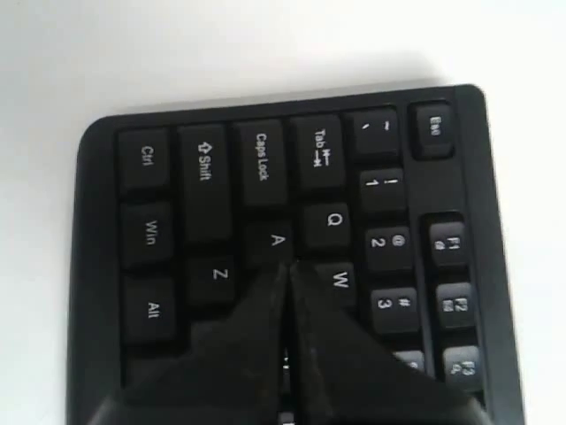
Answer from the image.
offset fingertips→the keyboard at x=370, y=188, gripper frame, all three axes
Round it.
0.03 meters right, 0.03 meters up, 0.03 meters forward.

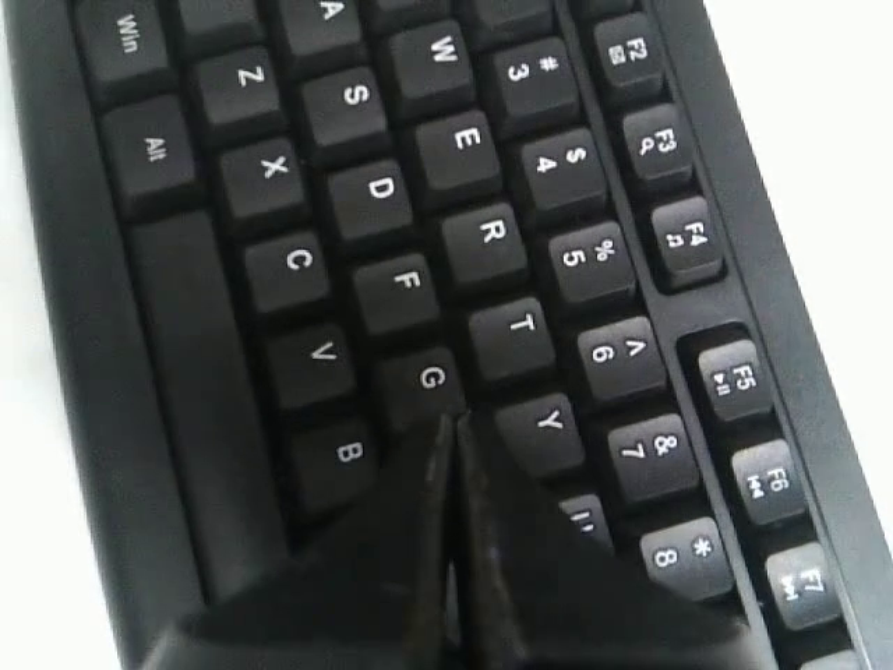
offset fingertips→the keyboard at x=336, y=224, gripper frame, all three axes
Round it.
0.02 meters left, 0.04 meters up, 0.03 meters forward.

